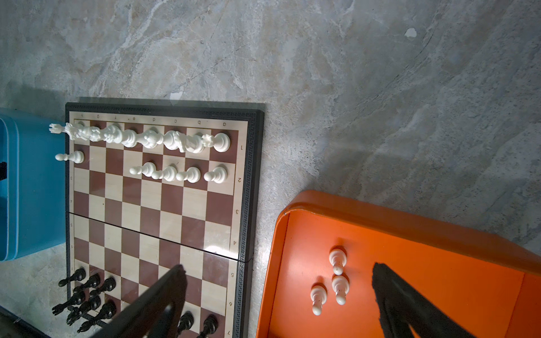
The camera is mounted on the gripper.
If the photo were rotated 180 degrees, which side would the board near (143, 224) end up on, right or left?
a) right
b) left
Answer: a
Would a small move of the gripper to the camera's right take it farther from the white pawn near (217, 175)?
a) no
b) yes
Answer: b
Suppose the white pawn stays put and the gripper edges left from the camera's view. Does the gap between them shrink?
a) no
b) yes
Answer: b
